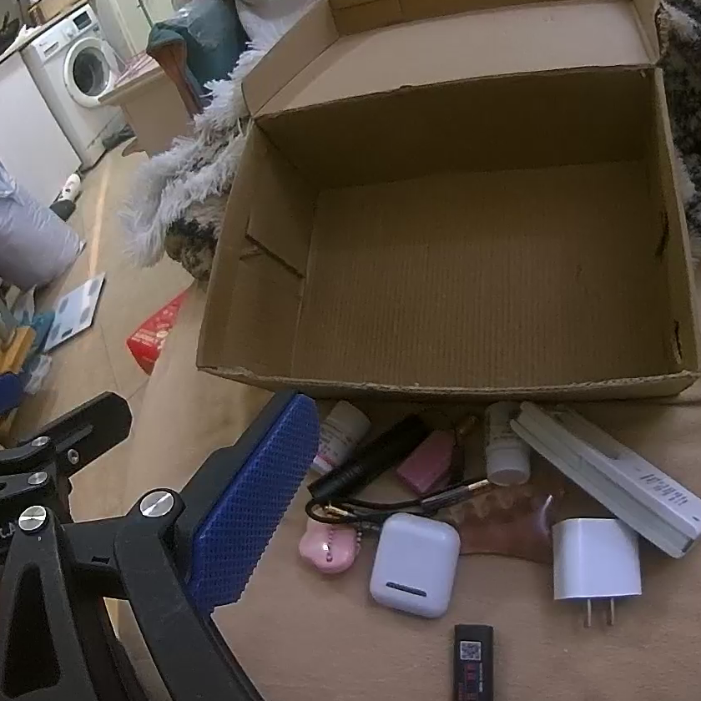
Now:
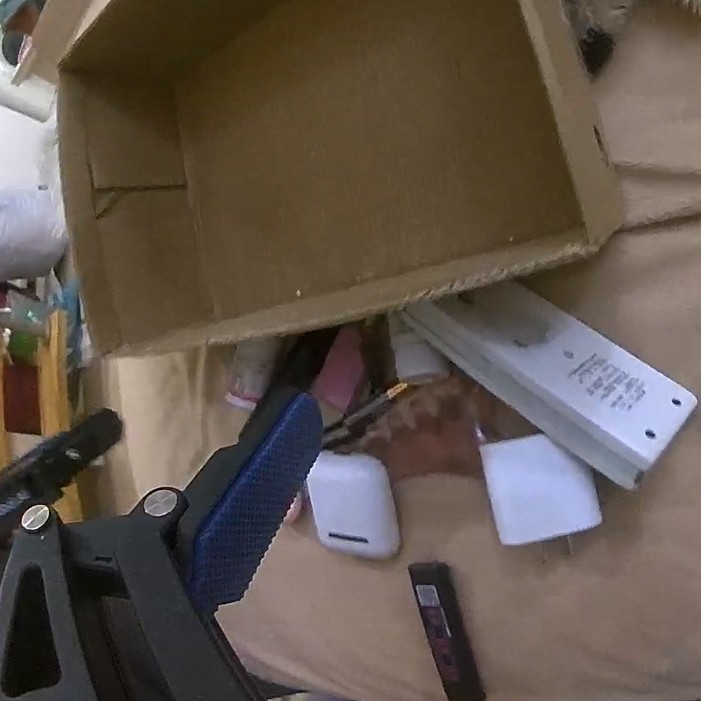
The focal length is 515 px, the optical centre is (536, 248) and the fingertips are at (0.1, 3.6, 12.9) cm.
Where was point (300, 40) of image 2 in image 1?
[453, 207]
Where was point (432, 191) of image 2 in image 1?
[538, 350]
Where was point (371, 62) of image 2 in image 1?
[511, 245]
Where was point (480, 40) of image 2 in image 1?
[601, 256]
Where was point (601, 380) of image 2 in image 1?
[660, 487]
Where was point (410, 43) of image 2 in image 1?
[545, 240]
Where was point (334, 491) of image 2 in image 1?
[405, 543]
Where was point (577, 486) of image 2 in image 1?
[630, 560]
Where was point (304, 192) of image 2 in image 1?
[423, 321]
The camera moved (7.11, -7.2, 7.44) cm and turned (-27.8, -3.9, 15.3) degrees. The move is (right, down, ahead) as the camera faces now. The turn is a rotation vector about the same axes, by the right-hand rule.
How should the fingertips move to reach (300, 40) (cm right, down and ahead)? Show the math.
Same point in image 1: (453, 207)
Lens distortion: too large to triangulate
Depth ≈ 26.2 cm
Right of the camera ≈ -13.8 cm
Down from the camera ≈ -12.2 cm
From the fingertips = (right, down, depth) − fingertips = (-13.8, -12.2, 26.2) − (0.1, 3.6, 12.9) = (-13.9, -15.8, 13.3) cm
Between the fingers? no
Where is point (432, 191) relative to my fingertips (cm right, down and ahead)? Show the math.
Same point in image 1: (538, 350)
Lens distortion: small
With the camera's turn undone = (538, 350) rotated by (27.8, 3.9, -15.3) degrees = (567, 88)
Shift in x = 567 − 432 = 135 px
Pixels from centre = 567 − 536 = 31 px
Depth = (focal length × move right − pixels from centre × move ahead) / shift = (515 × 7.11 − 31 × 7.44) / 135 = (3661.65 − 230.64) / 135 = 3431.01 / 135 = 25.4 cm
Right of the camera = (x − centre x) × depth / focal length = (432 − 536) × 25.4 / 515 = -5.1 cm
Down from the camera = (y − centre y) × depth / focal length = (191 − 248) × 25.4 / 515 = -2.8 cm
From the fingertips = (right, down, depth) − fingertips = (-5.1, -2.8, 25.4) − (0.1, 3.6, 12.9) = (-5.2, -6.4, 12.5) cm
Between the fingers? no
